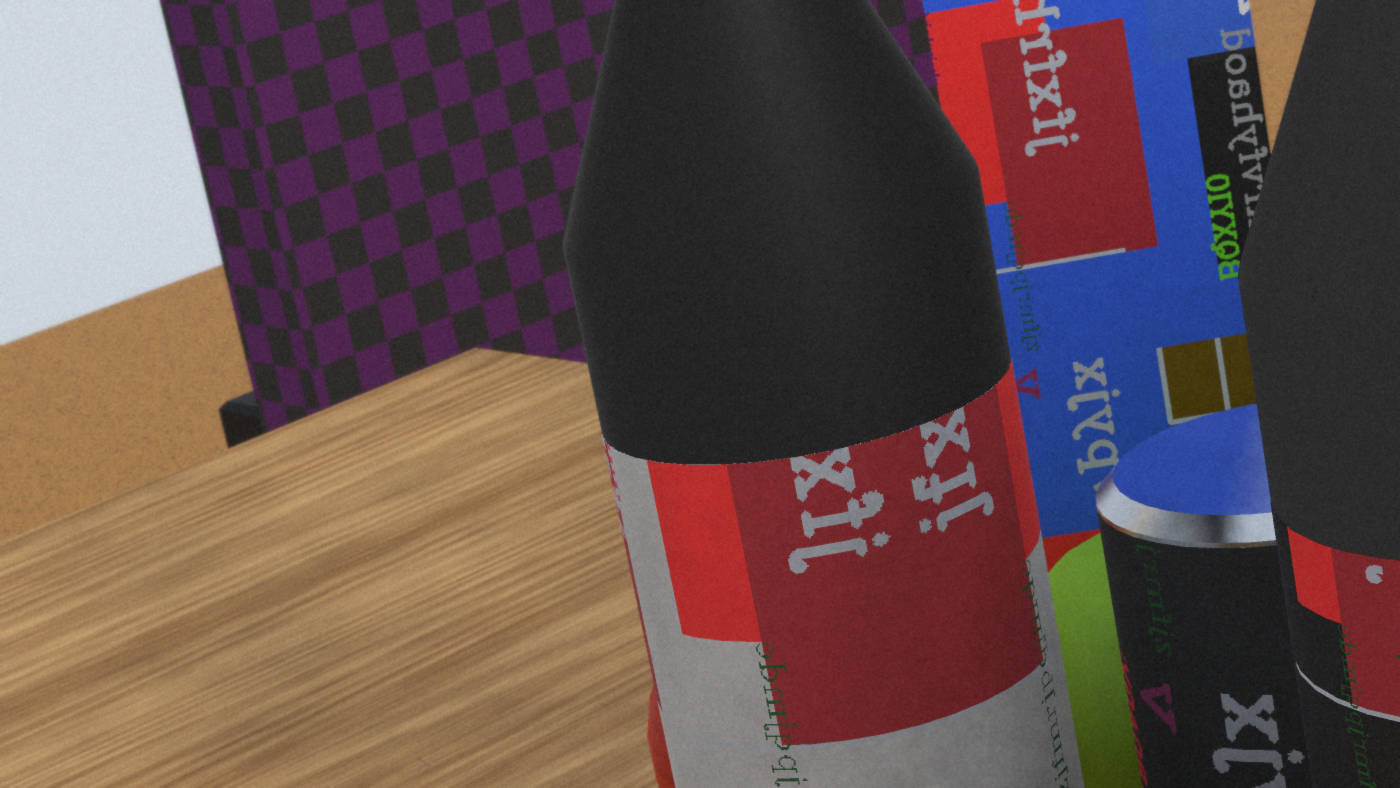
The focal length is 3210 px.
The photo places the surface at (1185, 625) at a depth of 0.609 metres.
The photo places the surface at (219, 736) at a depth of 0.902 metres.
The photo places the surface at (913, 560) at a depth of 0.560 metres.
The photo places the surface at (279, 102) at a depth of 1.622 metres.
